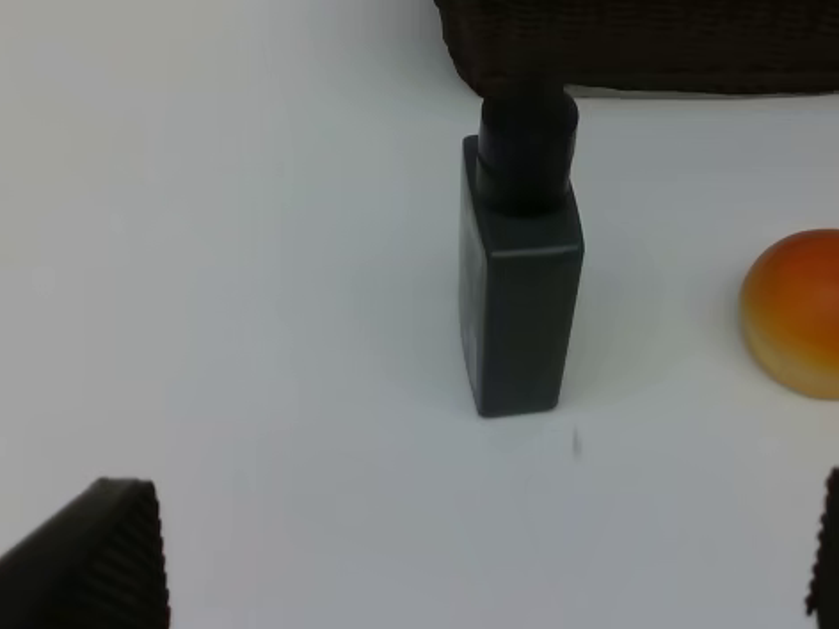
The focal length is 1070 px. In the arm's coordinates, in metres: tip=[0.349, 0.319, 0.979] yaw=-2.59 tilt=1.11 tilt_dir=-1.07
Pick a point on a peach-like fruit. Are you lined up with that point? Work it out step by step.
Peach-like fruit: pixel (831, 313)
Going straight down, the gripper lands: below the picture
Offset right in the picture: about 0.159 m
Offset up in the picture: about 0.188 m
Picture right, in the arm's axes = (cos(yaw), sin(yaw)) = (cos(-2.59), sin(-2.59)) = (-0.852, -0.524)
Picture up, in the arm's axes = (-sin(yaw), cos(yaw)) = (0.524, -0.852)
Move = offset right * picture right + offset up * picture up = 0.159 * (-0.852, -0.524) + 0.188 * (0.524, -0.852) = (-0.037, -0.243) m
Goal = tip + move = (0.349, 0.319) + (-0.037, -0.243) = (0.312, 0.076) m
Distance to move = sqrt((-0.037)^2 + (-0.243)^2) = 0.246 m
Lined up (within 0.02 m)? 0.246 >= 0.02, so no
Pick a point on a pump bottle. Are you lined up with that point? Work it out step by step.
Pump bottle: pixel (521, 294)
Going straight down, the gripper lands: below the picture
Offset right in the picture: about 0.034 m
Offset up in the picture: about 0.162 m
Picture right, in the arm's axes = (cos(yaw), sin(yaw)) = (cos(-2.59), sin(-2.59)) = (-0.852, -0.524)
Picture up, in the arm's axes = (-sin(yaw), cos(yaw)) = (0.524, -0.852)
Move = offset right * picture right + offset up * picture up = 0.034 * (-0.852, -0.524) + 0.162 * (0.524, -0.852) = (0.056, -0.156) m
Goal = tip + move = (0.349, 0.319) + (0.056, -0.156) = (0.405, 0.163) m
Distance to move = sqrt(0.056^2 + (-0.156)^2) = 0.166 m
Lined up (within 0.02 m)? 0.166 >= 0.02, so no
